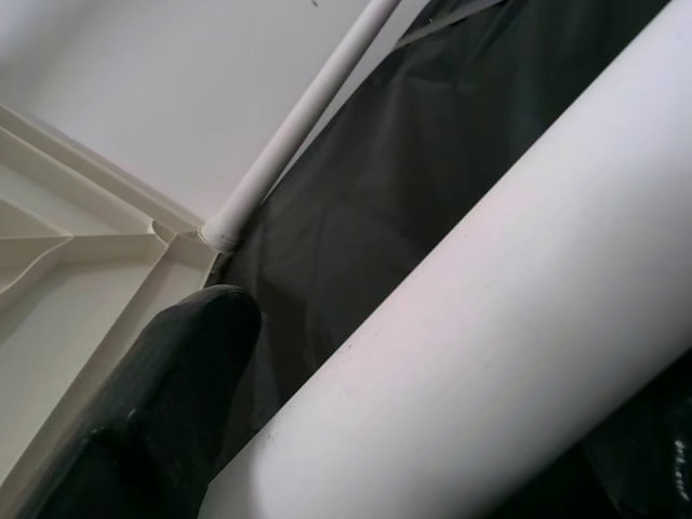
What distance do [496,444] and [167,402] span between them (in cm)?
4.8

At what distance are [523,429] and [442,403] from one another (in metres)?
0.011

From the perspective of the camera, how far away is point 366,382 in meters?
0.067

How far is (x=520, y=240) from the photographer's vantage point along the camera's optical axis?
0.062m

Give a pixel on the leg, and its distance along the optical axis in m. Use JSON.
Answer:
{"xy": [487, 324], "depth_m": 0.060}

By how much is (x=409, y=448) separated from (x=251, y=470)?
26 millimetres

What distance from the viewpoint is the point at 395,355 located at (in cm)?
6.6

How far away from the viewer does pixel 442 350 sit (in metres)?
0.062

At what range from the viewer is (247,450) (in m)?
0.071

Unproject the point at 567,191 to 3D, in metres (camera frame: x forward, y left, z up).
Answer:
(0.060, -0.031, 0.009)

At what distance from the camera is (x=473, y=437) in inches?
2.31

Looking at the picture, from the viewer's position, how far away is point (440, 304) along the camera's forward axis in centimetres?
6.5

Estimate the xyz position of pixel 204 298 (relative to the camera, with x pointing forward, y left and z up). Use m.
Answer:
(0.077, 0.025, -0.008)

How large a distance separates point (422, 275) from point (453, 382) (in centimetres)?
1.9

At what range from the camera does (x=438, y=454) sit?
6.0cm
